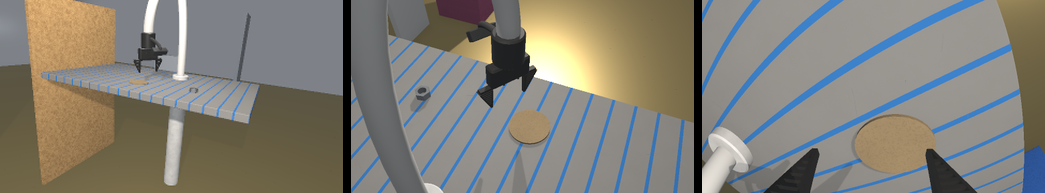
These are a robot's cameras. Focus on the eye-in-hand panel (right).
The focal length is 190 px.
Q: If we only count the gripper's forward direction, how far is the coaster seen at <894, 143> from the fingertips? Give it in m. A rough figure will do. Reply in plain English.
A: Along where the gripper points, the separation between its tips and the coaster seen at <894, 143> is 0.05 meters.
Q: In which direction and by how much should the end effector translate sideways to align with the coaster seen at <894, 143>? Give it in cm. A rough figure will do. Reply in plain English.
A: Laterally, the coaster seen at <894, 143> lies away from the gripper tips by 2 centimeters right.
